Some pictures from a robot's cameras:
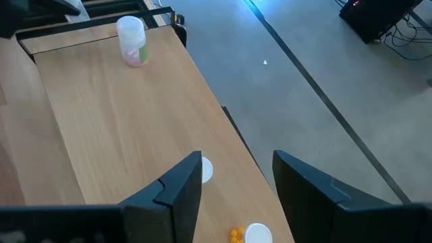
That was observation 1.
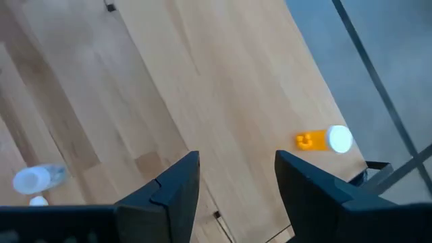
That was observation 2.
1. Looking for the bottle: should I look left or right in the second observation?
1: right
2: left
2: left
